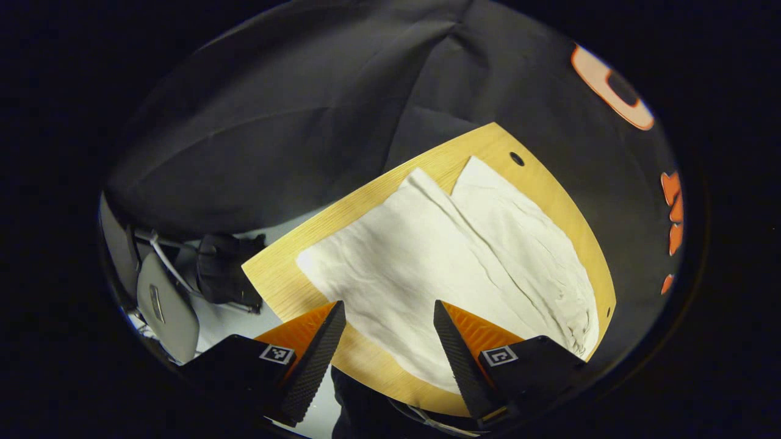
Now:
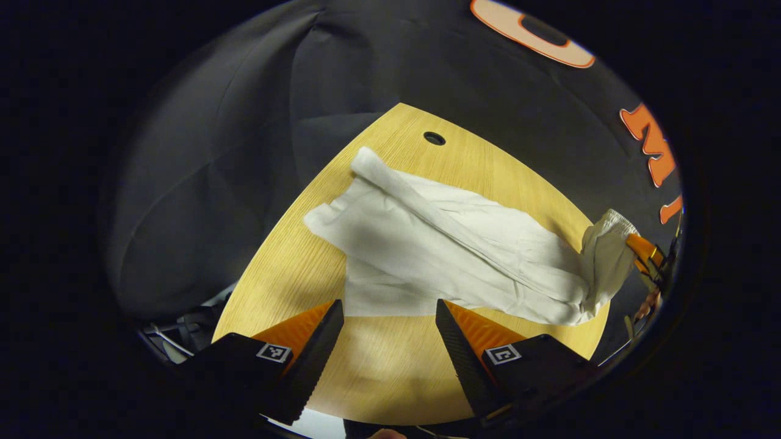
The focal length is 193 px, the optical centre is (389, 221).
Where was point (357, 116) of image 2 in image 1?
[457, 121]
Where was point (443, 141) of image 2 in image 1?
[522, 163]
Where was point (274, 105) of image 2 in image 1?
[400, 88]
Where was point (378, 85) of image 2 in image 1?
[485, 103]
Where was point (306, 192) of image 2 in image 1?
[427, 158]
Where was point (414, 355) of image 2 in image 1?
[473, 301]
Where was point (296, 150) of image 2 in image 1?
[400, 130]
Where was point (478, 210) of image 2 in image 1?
[535, 216]
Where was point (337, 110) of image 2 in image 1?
[447, 111]
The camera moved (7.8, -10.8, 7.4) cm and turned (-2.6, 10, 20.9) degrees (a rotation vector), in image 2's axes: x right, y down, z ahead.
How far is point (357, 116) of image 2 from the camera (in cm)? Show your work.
Match in image 1: (457, 121)
Lens distortion: too large to triangulate
Depth ≈ 46.1 cm
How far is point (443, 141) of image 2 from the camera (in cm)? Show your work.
Match in image 1: (522, 163)
Lens distortion: too large to triangulate
Depth ≈ 40.1 cm
